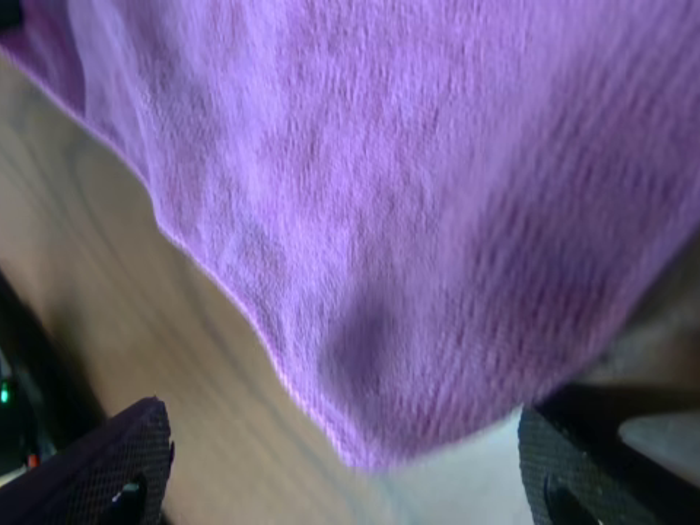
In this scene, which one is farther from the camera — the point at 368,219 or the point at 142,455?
the point at 368,219

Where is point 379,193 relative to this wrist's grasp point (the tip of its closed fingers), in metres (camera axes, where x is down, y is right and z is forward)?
(-0.050, 0.009, 0.011)

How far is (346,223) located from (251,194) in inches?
1.54

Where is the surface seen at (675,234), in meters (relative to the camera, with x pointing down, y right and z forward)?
(-0.004, 0.045, 0.065)

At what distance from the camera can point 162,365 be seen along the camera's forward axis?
0.215m

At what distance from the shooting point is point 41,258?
0.322 metres

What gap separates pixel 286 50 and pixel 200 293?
0.321 feet

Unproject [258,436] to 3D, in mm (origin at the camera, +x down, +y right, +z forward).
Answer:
(62, -33, 169)

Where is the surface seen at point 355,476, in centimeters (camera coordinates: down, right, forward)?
(6.2, 0.1, 13.7)

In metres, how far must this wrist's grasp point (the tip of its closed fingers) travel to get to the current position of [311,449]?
0.060

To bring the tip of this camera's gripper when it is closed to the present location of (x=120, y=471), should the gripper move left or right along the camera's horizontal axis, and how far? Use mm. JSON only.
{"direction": "left", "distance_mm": 34}

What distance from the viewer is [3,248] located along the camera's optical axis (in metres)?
0.398

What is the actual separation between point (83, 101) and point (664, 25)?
0.211 metres

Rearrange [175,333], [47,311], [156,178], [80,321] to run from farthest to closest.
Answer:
1. [47,311]
2. [80,321]
3. [175,333]
4. [156,178]

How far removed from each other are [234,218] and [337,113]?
5.4 cm

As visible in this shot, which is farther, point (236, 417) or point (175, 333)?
point (175, 333)

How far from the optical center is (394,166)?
102 millimetres

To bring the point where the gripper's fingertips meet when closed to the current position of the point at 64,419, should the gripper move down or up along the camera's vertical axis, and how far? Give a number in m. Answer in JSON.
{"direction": "down", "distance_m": 0.067}

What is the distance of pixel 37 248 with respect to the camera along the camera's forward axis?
32.5cm

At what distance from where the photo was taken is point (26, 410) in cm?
31.5

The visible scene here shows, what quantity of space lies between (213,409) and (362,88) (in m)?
0.141

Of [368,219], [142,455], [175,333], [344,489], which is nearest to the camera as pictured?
[142,455]

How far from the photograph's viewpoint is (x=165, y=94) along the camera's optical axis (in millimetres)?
155

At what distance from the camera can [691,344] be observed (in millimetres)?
74

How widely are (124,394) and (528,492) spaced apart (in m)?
0.229

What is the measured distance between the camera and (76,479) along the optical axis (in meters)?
0.063

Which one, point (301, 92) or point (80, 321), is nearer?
point (301, 92)
